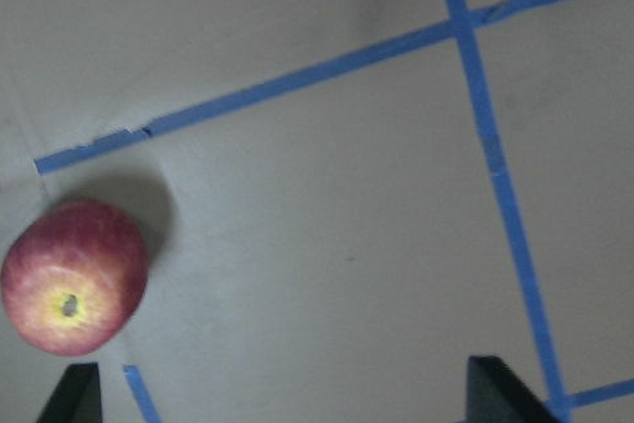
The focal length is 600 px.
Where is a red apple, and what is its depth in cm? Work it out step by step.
Position in the image: (73, 274)
Edges: (19, 332), (130, 221)
Size in the image = sqrt((130 - 19)^2 + (332 - 221)^2) = 157 px
Physical size: about 7.8 cm
Distance = focal length * physical size / size in the image = 600 * 7.8 / 157 = 29.8 cm
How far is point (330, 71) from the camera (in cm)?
32.4
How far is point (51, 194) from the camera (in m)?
0.353
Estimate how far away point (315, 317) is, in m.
0.361
